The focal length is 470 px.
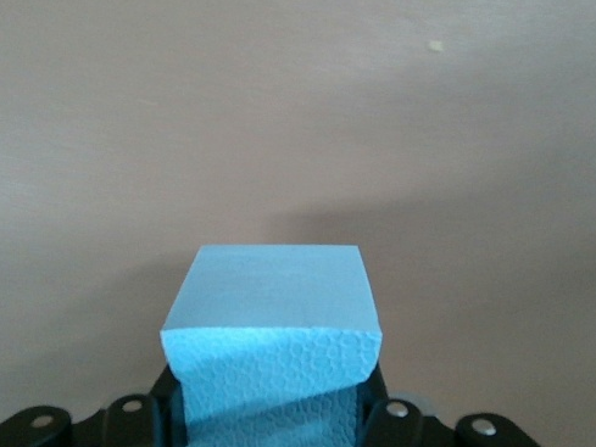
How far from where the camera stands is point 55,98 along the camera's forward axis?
22.4 cm

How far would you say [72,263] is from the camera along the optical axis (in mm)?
237

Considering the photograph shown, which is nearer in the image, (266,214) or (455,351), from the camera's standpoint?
(266,214)

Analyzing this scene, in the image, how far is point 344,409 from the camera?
128 mm

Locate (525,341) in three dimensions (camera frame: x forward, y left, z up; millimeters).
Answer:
(272, -132, -68)

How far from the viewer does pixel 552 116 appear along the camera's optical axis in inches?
9.96

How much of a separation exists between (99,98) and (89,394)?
0.151m

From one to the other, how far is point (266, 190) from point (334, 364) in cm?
13.3

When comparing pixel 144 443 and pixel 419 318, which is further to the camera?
pixel 419 318

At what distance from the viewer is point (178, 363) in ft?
0.406

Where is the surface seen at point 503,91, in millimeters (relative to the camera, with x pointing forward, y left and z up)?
(248, -110, 71)

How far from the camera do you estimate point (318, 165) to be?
9.57 inches

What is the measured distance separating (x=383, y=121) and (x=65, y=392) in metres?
0.216

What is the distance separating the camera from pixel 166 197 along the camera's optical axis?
0.238 metres

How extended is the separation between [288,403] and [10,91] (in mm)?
197

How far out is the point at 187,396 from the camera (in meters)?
0.127

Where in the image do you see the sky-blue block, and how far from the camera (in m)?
[271,323], 0.123 m

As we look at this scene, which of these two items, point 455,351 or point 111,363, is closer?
point 111,363
